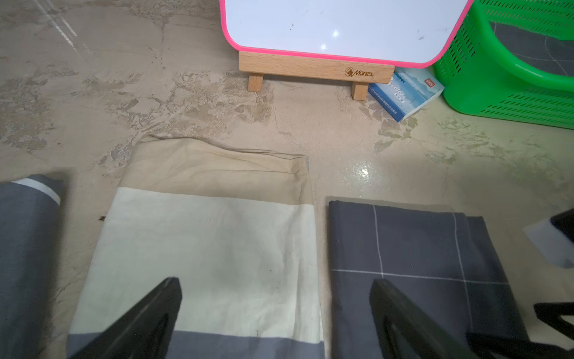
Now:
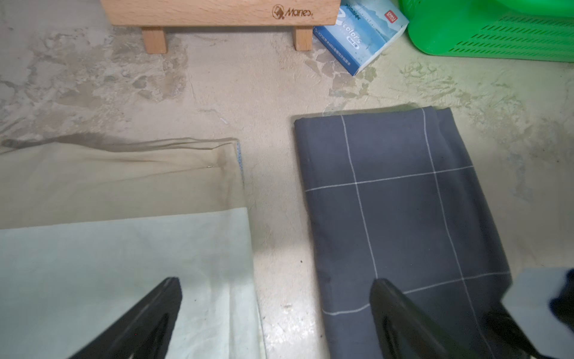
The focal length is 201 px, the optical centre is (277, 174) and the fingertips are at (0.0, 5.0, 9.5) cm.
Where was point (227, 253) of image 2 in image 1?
[298, 237]
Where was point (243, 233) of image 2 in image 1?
[310, 224]
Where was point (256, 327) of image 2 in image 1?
[318, 303]
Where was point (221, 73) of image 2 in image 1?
[296, 109]
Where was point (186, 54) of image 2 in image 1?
[273, 93]
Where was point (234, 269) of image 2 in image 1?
[303, 251]
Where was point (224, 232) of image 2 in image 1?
[296, 220]
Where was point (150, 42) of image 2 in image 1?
[252, 83]
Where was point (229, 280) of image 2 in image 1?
[298, 259]
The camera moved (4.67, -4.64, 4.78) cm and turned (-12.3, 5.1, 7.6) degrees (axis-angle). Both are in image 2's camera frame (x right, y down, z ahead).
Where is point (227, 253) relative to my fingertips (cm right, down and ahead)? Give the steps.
Match in image 1: (298, 237)
Lens distortion: small
Corrected for the turn = (298, 237) rotated by (12.3, -5.1, -7.6) degrees = (285, 190)
Disparity in y = 190 - 253 = -63 px
Pixels from centre = 190 - 174 = 16 px
Depth = (focal length · move down - pixels from centre · move ahead) / disparity = (201 · (-4.64) - 16 · 4.78) / (-63) = (-932.64 - 76.48) / (-63) = -1009.12 / (-63) = 16.0 cm
Right of the camera ≈ -4.0 cm
Down from the camera ≈ 5.9 cm
Offset = (right, down, depth) - fingertips = (-4.0, 5.9, 16.0) - (0.0, 5.0, 9.5) = (-4.0, 0.9, 6.5) cm
Between the fingers? no
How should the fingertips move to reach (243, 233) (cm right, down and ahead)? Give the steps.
Match in image 1: (310, 224)
Lens distortion: small
Corrected for the turn = (310, 224) rotated by (12.3, -5.1, -7.6) degrees = (294, 176)
Disparity in y = 176 - 233 = -57 px
Pixels from centre = 176 - 174 = 2 px
Depth = (focal length · move down - pixels from centre · move ahead) / disparity = (201 · (-4.64) - 2 · 4.78) / (-57) = (-932.64 - 9.56) / (-57) = -942.2 / (-57) = 16.5 cm
Right of the camera ≈ -2.8 cm
Down from the camera ≈ 4.6 cm
Offset = (right, down, depth) - fingertips = (-2.8, 4.6, 16.5) - (0.0, 5.0, 9.5) = (-2.8, -0.4, 7.0) cm
Between the fingers? no
